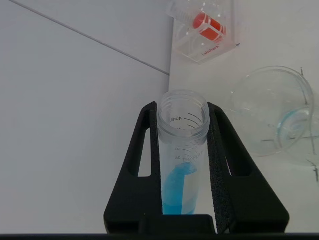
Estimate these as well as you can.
pixel (209, 59) / pixel (290, 115) distance (m): 0.192
camera distance difference pixel (42, 20) vs pixel (302, 43) (m): 0.088
pixel (198, 132) z distance from camera (m): 0.112
pixel (8, 30) camera distance (m): 0.331
pixel (209, 59) camera depth (m): 0.401
range to pixel (109, 135) (m): 0.389
